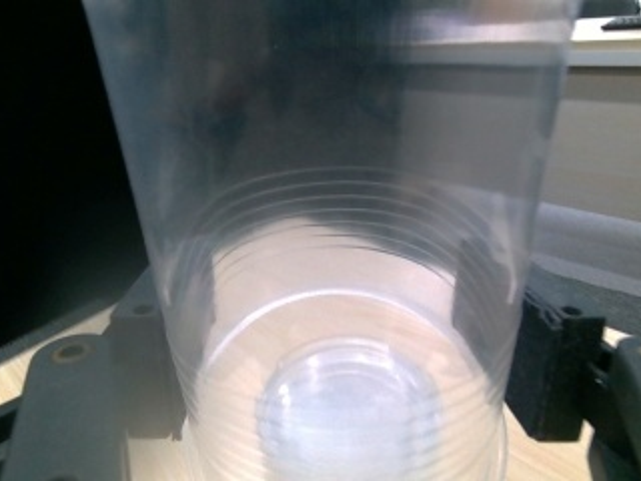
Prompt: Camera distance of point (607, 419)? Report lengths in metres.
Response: That's 0.07 metres.

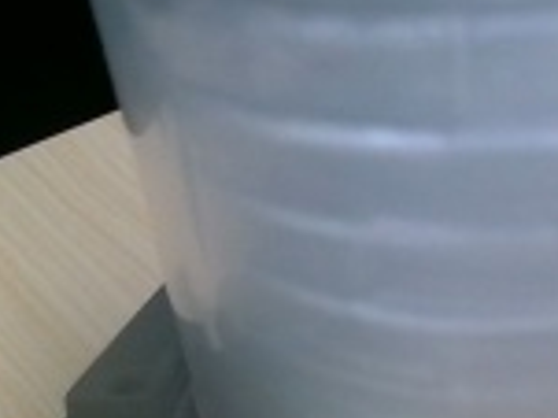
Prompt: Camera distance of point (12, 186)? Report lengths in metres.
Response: That's 0.43 metres.

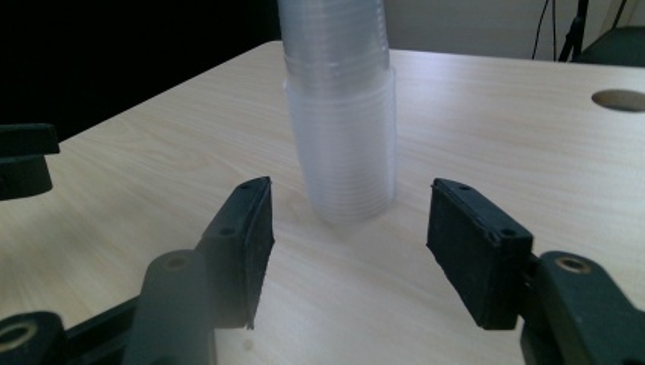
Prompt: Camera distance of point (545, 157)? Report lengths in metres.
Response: That's 0.27 metres.

